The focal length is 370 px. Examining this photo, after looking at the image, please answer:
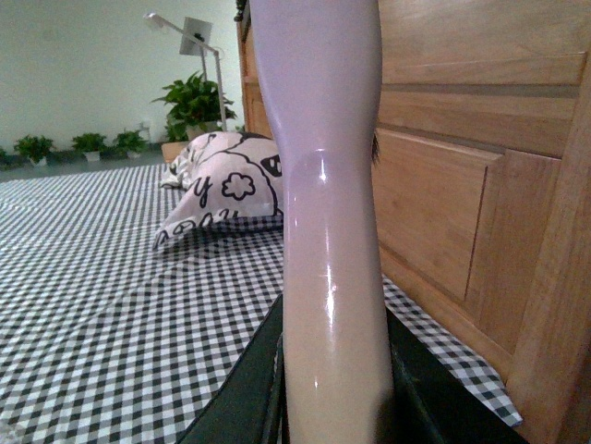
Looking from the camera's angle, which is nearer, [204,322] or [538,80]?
[538,80]

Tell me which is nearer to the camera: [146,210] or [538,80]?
[538,80]

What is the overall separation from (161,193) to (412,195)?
2.660ft

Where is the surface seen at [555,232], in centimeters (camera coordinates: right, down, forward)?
(23.6, 0.6, 33.2)

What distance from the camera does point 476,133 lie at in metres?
0.422

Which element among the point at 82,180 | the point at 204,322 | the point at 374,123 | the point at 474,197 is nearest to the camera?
the point at 374,123

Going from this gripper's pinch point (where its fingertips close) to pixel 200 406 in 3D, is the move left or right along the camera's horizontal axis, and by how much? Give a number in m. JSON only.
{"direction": "left", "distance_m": 0.114}

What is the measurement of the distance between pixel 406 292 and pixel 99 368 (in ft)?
1.483

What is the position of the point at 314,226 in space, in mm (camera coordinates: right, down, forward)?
(4, 0, 86)

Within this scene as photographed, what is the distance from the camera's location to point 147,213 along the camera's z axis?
0.969 metres

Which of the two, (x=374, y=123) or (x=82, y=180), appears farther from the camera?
(x=82, y=180)

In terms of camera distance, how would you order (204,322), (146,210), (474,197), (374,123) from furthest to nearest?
(146,210), (204,322), (474,197), (374,123)

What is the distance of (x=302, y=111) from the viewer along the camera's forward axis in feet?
0.325

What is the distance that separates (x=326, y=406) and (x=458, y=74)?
1.512 ft

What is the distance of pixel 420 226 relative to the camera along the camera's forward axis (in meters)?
0.537

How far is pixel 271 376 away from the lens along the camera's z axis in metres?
0.069

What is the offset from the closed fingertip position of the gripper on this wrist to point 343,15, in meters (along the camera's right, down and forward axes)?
(0.005, -0.081, 0.001)

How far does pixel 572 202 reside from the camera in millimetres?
313

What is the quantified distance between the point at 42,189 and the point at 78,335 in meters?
0.900

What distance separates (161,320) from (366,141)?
0.519 meters

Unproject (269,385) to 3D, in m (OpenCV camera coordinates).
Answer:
(-0.005, 0.029, 0.067)

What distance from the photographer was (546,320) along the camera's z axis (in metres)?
0.352

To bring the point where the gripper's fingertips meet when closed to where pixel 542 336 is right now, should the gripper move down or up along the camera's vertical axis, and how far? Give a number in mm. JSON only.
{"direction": "down", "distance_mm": 85}

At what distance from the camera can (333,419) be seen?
0.225 feet

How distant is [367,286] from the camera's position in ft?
0.260

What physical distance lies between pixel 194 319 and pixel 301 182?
49.5cm

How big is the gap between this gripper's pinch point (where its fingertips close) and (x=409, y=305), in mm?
504
